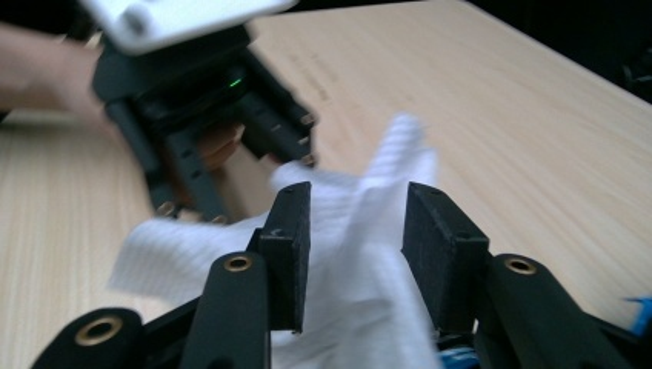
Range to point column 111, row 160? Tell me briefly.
The camera is 24.5 cm from point column 111, row 160.

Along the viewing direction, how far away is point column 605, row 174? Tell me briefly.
Estimated at 28.1 cm.

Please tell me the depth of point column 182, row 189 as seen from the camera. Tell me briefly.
15.3 cm or so.

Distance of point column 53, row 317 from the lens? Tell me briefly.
Roughly 17.0 cm from the viewpoint.

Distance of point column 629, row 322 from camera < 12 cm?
No.

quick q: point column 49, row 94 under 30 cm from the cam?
Yes.

